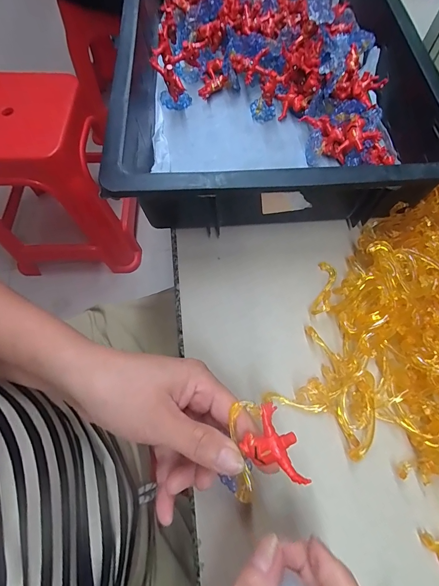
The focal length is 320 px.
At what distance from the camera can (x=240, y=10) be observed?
368mm

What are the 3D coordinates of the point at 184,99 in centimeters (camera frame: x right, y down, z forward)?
(-4.2, -24.2, 38.1)

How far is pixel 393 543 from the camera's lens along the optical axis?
0.239 metres

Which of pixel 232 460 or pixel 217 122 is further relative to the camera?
pixel 217 122

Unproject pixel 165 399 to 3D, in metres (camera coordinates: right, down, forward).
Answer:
(-0.033, 0.066, 0.216)

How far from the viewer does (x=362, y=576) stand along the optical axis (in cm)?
23.2

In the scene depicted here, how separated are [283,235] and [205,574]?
27.4 centimetres

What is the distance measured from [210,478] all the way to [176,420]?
0.152 ft

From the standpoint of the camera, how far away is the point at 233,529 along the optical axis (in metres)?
0.248

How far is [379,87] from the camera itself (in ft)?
1.098

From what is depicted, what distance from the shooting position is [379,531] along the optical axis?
0.792ft

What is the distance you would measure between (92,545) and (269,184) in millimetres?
307

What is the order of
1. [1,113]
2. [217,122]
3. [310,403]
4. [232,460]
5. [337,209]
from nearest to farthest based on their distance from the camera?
[232,460], [310,403], [337,209], [217,122], [1,113]

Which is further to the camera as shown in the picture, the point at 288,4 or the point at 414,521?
the point at 288,4

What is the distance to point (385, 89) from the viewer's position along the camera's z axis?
0.347 meters

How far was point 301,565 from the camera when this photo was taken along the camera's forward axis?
0.647 feet

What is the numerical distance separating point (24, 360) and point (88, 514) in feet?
0.460

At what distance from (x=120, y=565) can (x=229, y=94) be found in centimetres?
48.9

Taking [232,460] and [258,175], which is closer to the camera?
[232,460]

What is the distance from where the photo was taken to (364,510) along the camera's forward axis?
246 mm

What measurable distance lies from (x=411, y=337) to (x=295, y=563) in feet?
0.583

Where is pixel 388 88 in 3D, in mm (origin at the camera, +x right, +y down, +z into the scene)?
(203, -245, 345)

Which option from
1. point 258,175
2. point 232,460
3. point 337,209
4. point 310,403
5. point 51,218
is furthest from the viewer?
point 51,218
